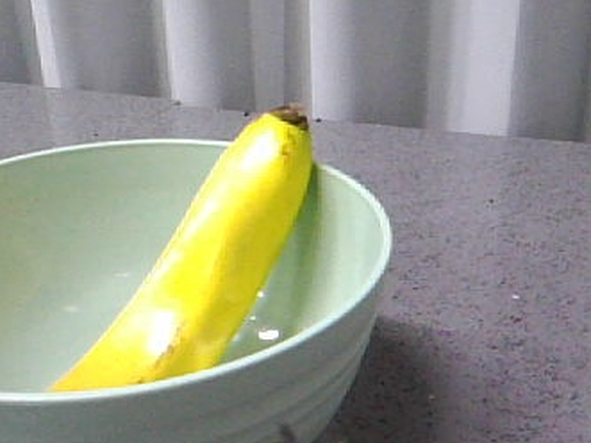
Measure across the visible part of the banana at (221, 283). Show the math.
Physical size ≈ 4.1 cm
Opposite edges: (168, 244), (252, 305)
Size in the image = √((252 − 168)² + (305 − 244)²) = 104 px
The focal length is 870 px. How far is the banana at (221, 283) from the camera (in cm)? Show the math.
Distance from the camera = focal length × physical size / size in the image = 870 × 4.1 / 104 = 34.3 cm
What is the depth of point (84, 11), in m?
0.778
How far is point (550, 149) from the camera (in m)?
0.648
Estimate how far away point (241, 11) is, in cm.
73.6
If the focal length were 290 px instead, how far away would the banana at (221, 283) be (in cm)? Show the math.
Distance from the camera = focal length × physical size / size in the image = 290 × 4.1 / 104 = 11.4 cm
